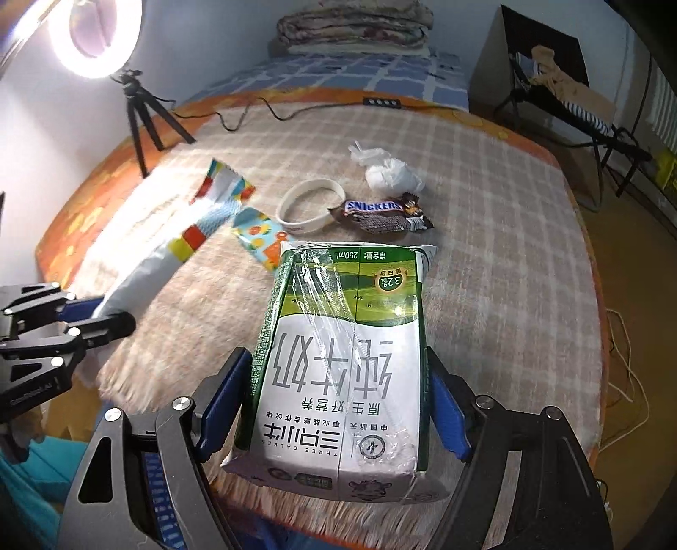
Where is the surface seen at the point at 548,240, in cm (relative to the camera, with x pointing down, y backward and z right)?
(-4.6, -21.8, 24.4)

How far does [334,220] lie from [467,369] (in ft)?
0.563

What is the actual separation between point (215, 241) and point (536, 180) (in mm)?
425

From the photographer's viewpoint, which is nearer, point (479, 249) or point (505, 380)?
point (505, 380)

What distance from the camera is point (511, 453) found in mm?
126

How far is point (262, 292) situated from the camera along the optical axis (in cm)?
20.5

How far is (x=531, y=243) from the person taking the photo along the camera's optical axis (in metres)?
0.217

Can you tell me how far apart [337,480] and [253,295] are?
0.158m

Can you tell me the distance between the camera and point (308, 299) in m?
0.121

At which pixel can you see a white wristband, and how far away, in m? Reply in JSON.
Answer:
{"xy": [309, 205], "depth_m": 0.252}

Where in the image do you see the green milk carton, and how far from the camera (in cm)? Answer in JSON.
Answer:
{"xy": [342, 359], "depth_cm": 10.2}

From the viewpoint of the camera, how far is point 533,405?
14.0 cm

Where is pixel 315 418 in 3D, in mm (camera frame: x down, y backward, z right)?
(51, -87, -7)

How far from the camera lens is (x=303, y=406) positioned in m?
0.091

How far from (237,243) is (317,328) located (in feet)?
0.521

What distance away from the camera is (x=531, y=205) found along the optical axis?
0.805ft

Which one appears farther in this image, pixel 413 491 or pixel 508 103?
pixel 508 103

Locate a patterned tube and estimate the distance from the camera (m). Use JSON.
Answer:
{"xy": [260, 237], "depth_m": 0.223}

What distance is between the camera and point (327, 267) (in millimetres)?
131

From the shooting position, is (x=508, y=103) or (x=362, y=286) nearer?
(x=362, y=286)
